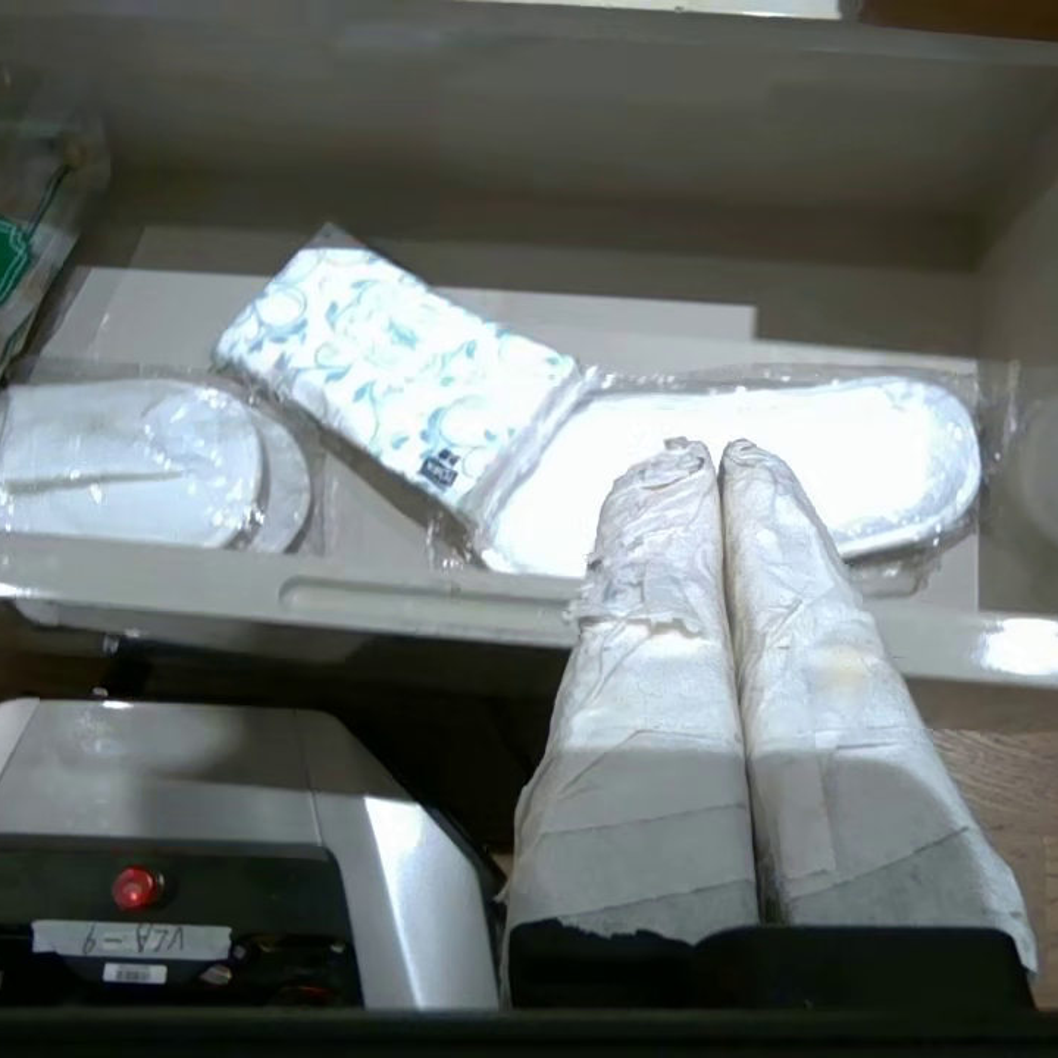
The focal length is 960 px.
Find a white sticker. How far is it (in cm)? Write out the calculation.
Location: (69, 938)
Edge pixels: (32, 936), (229, 944)
Apparent size = √((229 − 32)² + (944 − 936)²) = 197 px
Real size ≈ 12.8 cm
Depth = focal length × real size / apparent size = 960 × 12.8 / 197 = 62.4 cm
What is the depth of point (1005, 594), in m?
0.473
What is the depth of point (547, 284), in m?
0.563
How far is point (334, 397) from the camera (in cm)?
49.5
